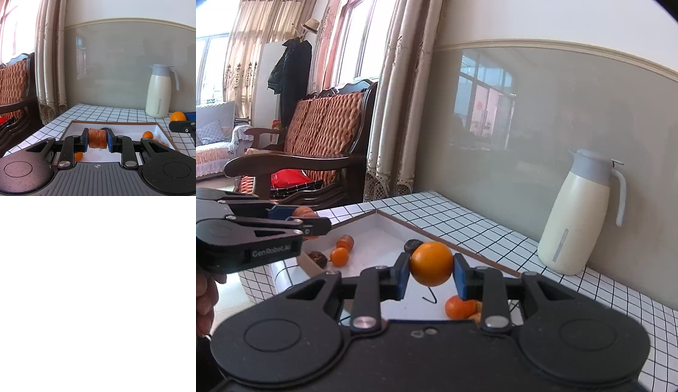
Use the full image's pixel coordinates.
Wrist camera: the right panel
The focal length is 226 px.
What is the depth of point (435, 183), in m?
0.830
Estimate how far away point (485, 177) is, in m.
0.681
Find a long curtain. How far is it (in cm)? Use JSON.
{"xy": [392, 127], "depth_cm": 75.5}
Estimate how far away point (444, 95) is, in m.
0.741
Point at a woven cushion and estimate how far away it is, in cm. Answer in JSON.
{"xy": [328, 127], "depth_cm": 108.0}
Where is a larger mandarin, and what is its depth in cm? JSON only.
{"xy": [431, 264], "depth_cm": 13.0}
